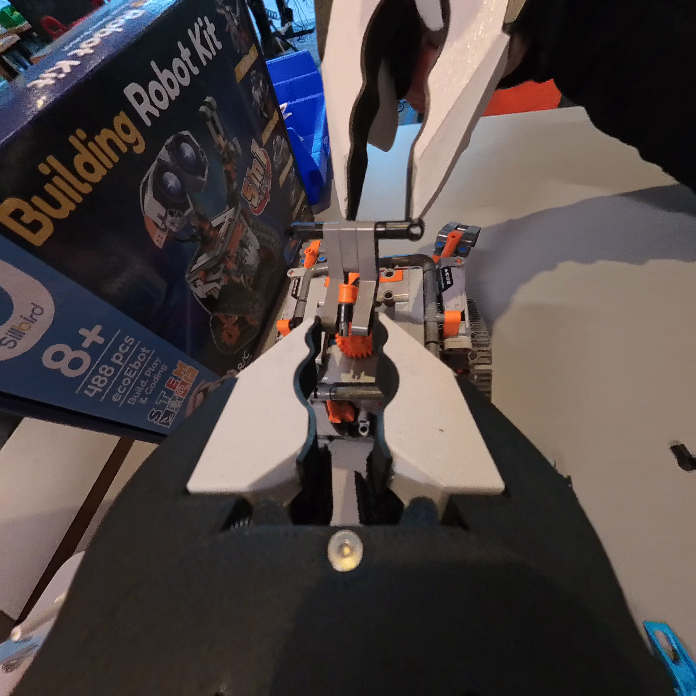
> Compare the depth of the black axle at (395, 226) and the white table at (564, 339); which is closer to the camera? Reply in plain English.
Weighing the black axle at (395, 226) against the white table at (564, 339) for camera distance, the nearer is the black axle.
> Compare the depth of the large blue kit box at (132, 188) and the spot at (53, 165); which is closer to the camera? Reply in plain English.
Weighing the large blue kit box at (132, 188) against the spot at (53, 165) for camera distance, the nearer is the spot at (53, 165).
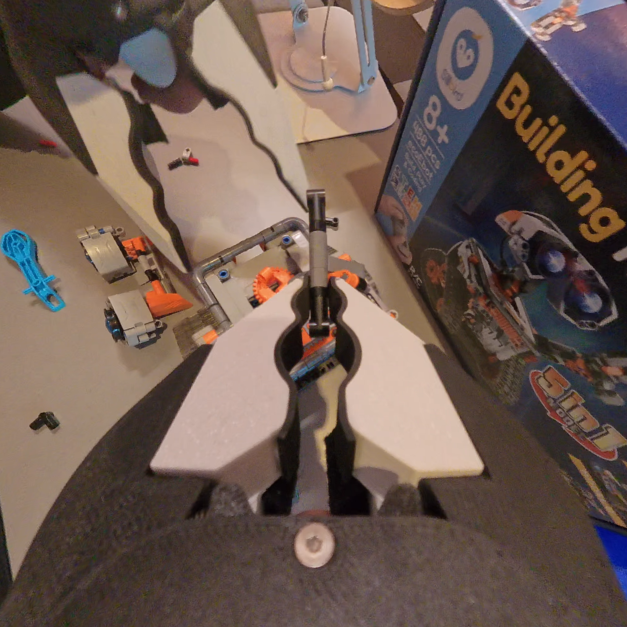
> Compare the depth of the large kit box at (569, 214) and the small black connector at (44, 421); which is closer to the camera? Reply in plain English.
Weighing the large kit box at (569, 214) against the small black connector at (44, 421) for camera distance, the nearer is the large kit box.
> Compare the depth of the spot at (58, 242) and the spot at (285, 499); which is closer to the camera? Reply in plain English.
Weighing the spot at (58, 242) against the spot at (285, 499) for camera distance, the nearer is the spot at (285, 499).
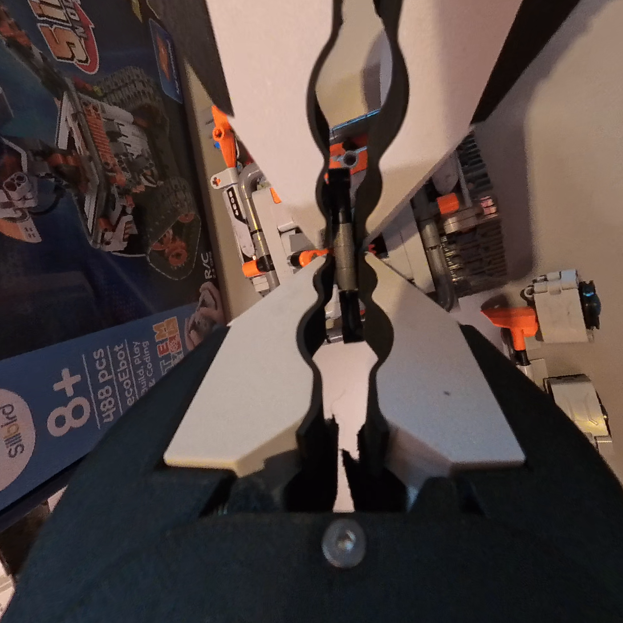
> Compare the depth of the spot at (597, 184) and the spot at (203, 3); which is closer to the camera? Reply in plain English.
Weighing the spot at (597, 184) against the spot at (203, 3) for camera distance, the nearer is the spot at (203, 3).
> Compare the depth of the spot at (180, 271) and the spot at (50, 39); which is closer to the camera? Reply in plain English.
Weighing the spot at (180, 271) against the spot at (50, 39) for camera distance, the nearer is the spot at (50, 39).
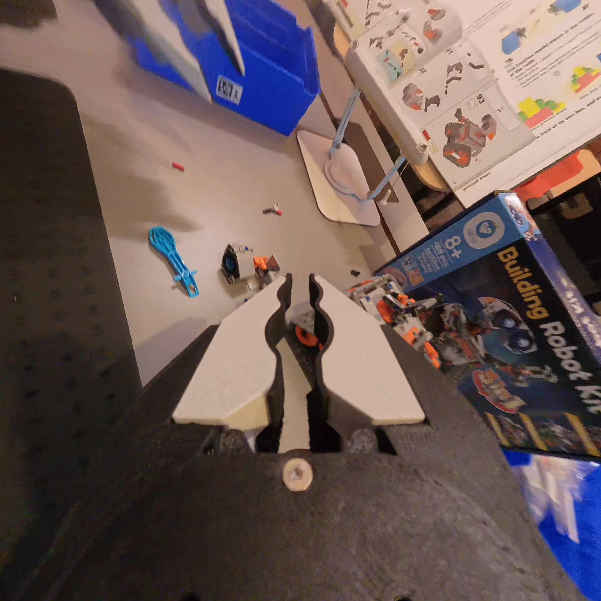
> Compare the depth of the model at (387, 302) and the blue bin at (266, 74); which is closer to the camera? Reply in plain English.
Weighing the model at (387, 302) against the blue bin at (266, 74) for camera distance, the nearer is the model.
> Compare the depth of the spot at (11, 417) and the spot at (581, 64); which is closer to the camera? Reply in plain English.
Weighing the spot at (11, 417) against the spot at (581, 64) for camera distance, the nearer is the spot at (11, 417).
